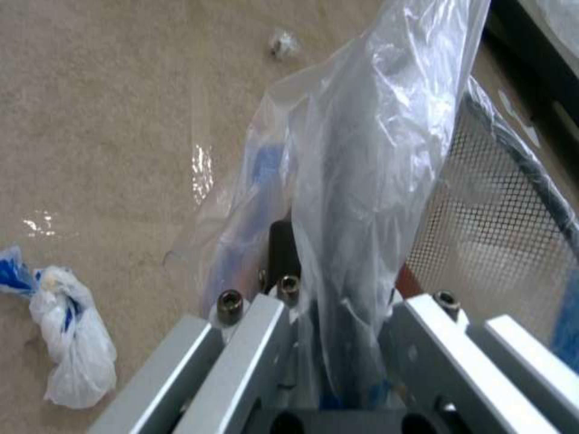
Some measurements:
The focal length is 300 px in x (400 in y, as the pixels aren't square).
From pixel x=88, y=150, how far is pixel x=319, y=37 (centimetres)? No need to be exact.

89 centimetres

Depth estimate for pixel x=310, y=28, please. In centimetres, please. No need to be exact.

112 centimetres

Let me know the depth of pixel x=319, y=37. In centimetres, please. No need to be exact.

113 centimetres

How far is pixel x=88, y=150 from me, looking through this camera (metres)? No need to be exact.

0.51 metres

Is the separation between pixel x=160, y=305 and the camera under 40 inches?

yes

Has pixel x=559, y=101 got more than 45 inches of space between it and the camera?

yes

